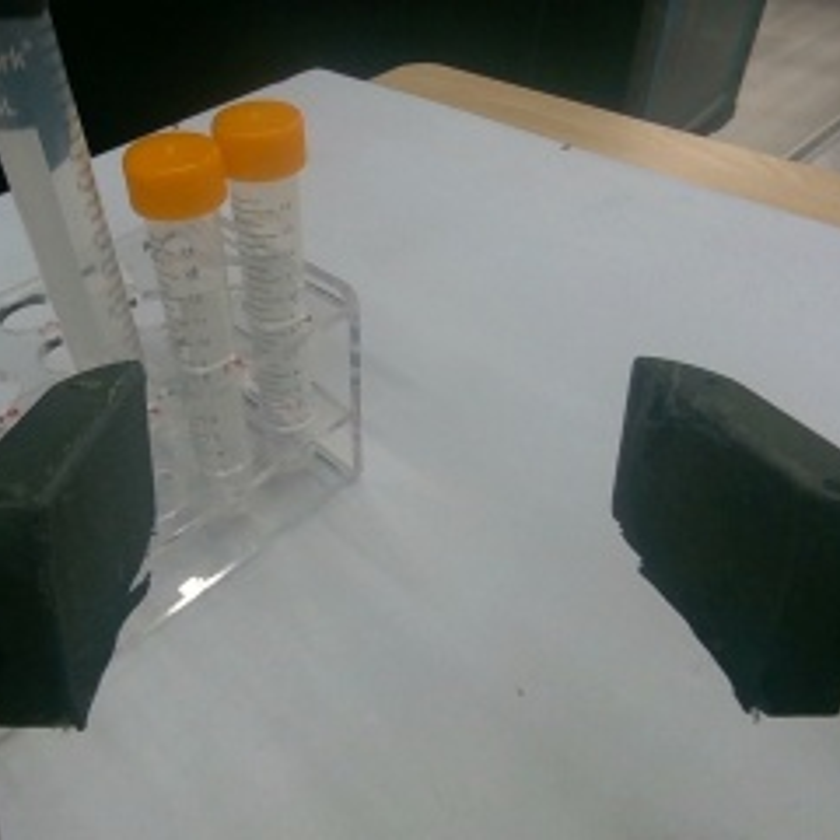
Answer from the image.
How wide does the hand have to open to take the orange cap at x=257, y=127 in millimeters? Just the number. 18
